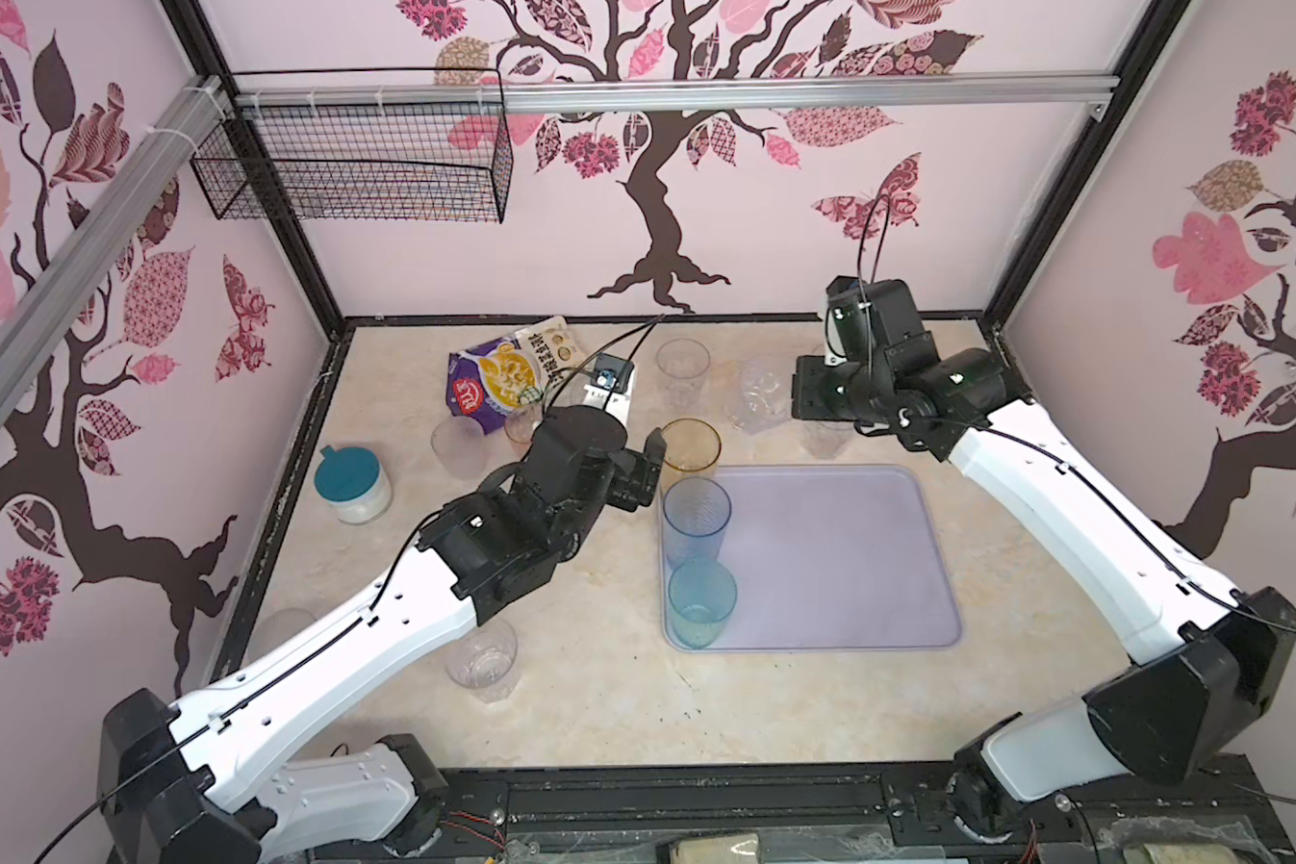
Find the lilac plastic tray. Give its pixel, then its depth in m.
(841, 562), 0.925 m
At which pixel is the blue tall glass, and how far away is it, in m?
(697, 508), 0.901 m
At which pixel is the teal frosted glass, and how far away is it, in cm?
(702, 595), 88.8 cm
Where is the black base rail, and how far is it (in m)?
(483, 813), 0.761 m
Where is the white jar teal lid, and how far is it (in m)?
(347, 477), 0.951 m
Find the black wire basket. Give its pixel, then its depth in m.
(437, 160), 0.812 m
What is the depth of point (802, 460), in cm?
106.9
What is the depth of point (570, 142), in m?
1.02
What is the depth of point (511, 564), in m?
0.49
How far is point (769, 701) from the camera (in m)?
0.83
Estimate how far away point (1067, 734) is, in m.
0.55
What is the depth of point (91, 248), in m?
0.68
